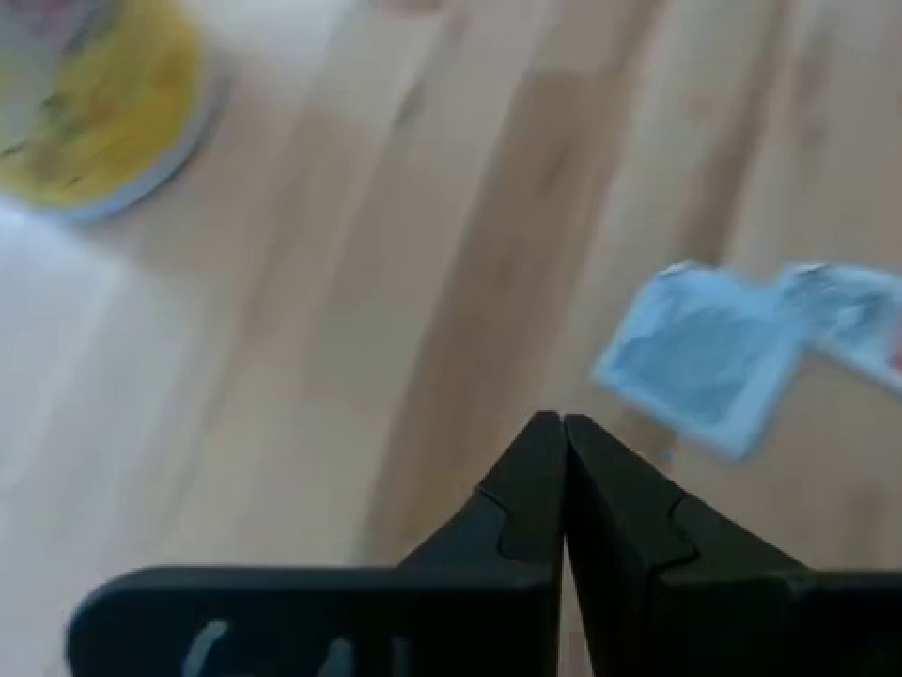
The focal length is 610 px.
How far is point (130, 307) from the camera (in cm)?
23.7
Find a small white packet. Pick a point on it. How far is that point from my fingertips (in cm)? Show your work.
Where the fingertips would meet: pixel (569, 450), depth ≈ 11.0 cm
Small white packet: pixel (703, 354), depth ≈ 18.6 cm
Forward = object depth - fingertip depth = 18.6 - 11.0 = 7.6 cm
Right of the fingertips ≈ 4.8 cm
Down from the fingertips ≈ -1.6 cm
Total distance = sqrt(forward^2 + right^2 + down^2) = sqrt(7.6^2 + 4.8^2 + (-1.6)^2) = 9.1 cm
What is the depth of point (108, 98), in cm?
20.9
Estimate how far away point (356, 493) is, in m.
0.20
